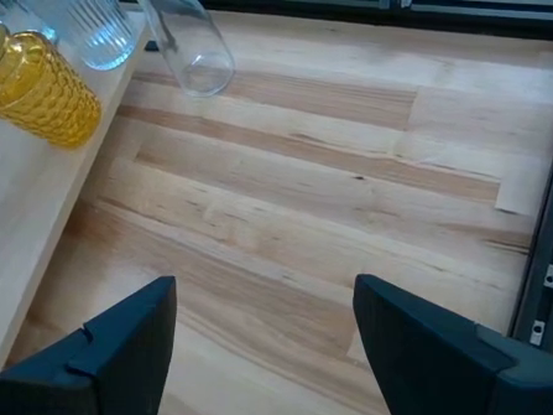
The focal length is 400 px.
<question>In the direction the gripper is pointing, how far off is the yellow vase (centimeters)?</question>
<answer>21</answer>
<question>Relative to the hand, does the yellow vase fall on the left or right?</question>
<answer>left</answer>
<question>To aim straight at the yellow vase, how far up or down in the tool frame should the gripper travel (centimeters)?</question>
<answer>4 up</answer>
